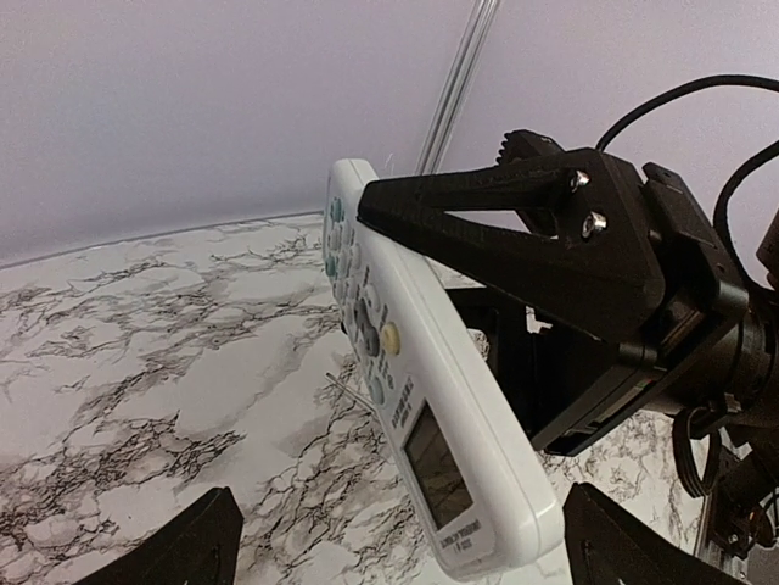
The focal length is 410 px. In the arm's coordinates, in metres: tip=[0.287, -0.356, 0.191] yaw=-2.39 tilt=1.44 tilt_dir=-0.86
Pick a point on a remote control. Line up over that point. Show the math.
Remote control: at (488, 506)
Going straight down, the gripper lands at: (401, 514)
Gap right in the picture ≈ 0.009 m
Gap up in the picture ≈ -0.011 m
Picture right, in the arm's axes = (cos(yaw), sin(yaw)) = (cos(-2.39), sin(-2.39)) = (-0.731, -0.683)
Picture up, in the arm's axes = (-sin(yaw), cos(yaw)) = (0.683, -0.731)
Move = gap right × picture right + gap up × picture up = 0.009 × (-0.731, -0.683) + (-0.011) × (0.683, -0.731) = (-0.014, 0.002) m
New position = tip + move = (0.287, -0.356) + (-0.014, 0.002) = (0.273, -0.354) m
Distance to move = √((-0.014)² + 0.002²) = 0.014 m
Already lined up (within 0.02 m)? 0.014 < 0.02, so yes
